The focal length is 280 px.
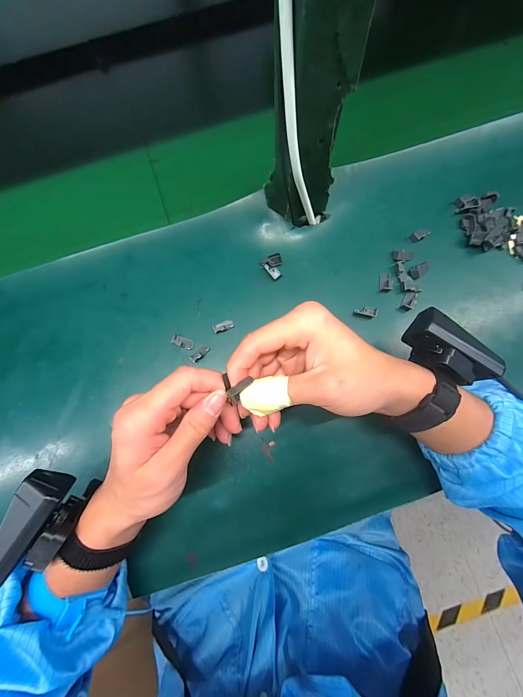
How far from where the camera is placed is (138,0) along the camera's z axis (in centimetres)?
51.1

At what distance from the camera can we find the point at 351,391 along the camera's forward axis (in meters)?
0.179

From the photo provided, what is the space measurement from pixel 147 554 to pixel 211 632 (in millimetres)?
241

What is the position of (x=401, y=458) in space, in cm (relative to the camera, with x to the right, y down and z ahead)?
(13.7, 10.8, 27.0)

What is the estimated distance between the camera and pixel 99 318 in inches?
12.17

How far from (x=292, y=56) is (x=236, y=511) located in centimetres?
35.5

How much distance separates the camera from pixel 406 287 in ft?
0.960

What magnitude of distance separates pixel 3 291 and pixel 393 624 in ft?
1.994

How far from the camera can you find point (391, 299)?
299 millimetres

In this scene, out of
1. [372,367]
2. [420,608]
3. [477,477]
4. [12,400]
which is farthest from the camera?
[420,608]

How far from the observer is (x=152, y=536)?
261mm

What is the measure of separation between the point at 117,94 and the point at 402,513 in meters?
1.279

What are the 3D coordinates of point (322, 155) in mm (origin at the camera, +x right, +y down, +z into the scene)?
(52, -166, 236)

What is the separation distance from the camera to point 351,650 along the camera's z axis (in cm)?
32.2

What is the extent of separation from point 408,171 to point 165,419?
0.373 metres

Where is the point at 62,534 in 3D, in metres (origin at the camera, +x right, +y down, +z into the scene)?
(-0.140, 0.131, 0.194)

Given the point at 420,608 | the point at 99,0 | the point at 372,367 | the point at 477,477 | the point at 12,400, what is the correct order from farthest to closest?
the point at 99,0 → the point at 420,608 → the point at 12,400 → the point at 477,477 → the point at 372,367

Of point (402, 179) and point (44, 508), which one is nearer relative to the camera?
point (44, 508)

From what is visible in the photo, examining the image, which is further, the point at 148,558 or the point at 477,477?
the point at 148,558

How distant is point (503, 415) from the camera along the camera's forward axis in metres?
0.211

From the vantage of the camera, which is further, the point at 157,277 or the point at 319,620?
the point at 319,620

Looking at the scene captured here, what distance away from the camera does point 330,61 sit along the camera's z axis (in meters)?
0.173

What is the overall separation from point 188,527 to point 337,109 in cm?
37.9
